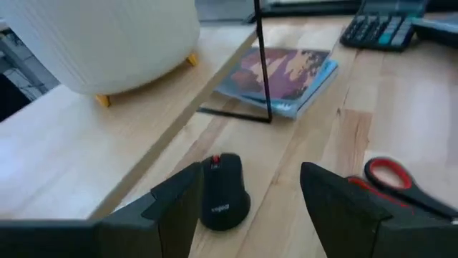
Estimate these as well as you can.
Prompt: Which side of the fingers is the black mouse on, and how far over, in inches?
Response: Left by 0.7 in.

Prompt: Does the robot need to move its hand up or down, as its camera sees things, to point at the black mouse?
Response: Down.

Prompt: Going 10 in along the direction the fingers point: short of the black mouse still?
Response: Nope.

